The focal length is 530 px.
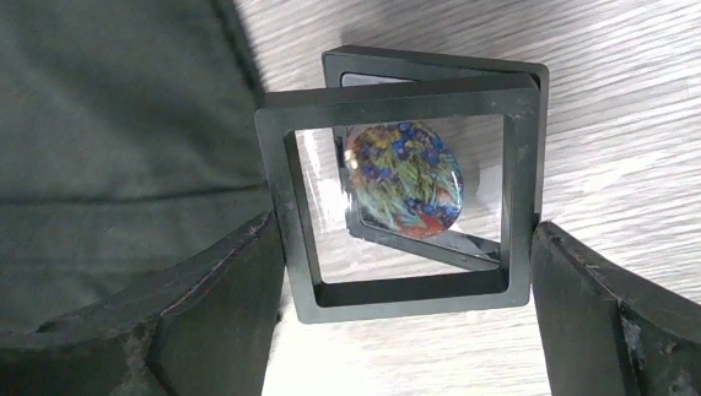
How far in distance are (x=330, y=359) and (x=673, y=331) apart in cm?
21.6

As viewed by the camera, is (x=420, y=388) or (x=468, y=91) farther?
(x=420, y=388)

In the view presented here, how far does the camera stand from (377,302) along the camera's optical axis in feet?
0.507

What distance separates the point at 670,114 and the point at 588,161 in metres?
0.029

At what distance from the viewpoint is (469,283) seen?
0.153 metres

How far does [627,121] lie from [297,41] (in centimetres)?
11.0

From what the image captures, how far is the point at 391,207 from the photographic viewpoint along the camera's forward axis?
147mm

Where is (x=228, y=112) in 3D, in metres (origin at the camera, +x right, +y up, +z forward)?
(-0.043, 0.031, 0.198)

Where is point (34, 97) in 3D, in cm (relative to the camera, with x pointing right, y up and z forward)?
(-12.3, 4.0, 22.2)

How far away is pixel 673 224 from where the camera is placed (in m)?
0.173

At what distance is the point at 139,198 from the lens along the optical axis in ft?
0.739

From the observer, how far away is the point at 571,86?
0.156 metres

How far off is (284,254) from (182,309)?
60mm

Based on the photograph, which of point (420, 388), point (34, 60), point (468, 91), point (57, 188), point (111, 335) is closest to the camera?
point (111, 335)

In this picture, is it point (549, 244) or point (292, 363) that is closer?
point (549, 244)

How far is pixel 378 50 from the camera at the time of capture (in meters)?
0.166

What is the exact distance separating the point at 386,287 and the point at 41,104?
0.528ft

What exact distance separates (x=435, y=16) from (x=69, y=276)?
0.645 ft

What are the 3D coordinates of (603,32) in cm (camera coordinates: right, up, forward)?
(7.4, 4.8, 14.5)

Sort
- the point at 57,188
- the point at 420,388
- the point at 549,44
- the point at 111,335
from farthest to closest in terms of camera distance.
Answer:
the point at 420,388, the point at 57,188, the point at 549,44, the point at 111,335

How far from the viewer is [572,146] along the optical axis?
0.168 metres

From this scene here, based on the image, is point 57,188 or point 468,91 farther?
point 57,188

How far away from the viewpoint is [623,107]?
15.5cm
